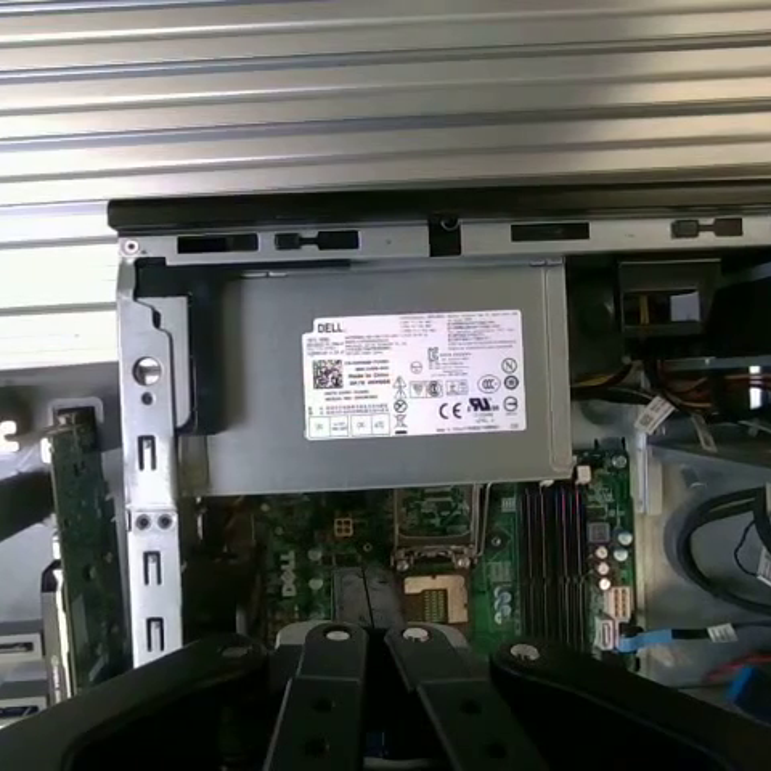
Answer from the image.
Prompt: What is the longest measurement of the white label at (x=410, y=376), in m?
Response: Roughly 0.078 meters.

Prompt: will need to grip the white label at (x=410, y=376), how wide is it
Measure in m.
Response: I'd put it at 0.042 meters.

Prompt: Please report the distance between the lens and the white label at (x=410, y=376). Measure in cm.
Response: Approximately 22.3 centimeters.

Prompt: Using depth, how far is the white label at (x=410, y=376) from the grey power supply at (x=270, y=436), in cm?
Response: approx 5.3 centimeters

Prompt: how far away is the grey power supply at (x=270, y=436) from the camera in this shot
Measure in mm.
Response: I'd estimate 222 millimeters.

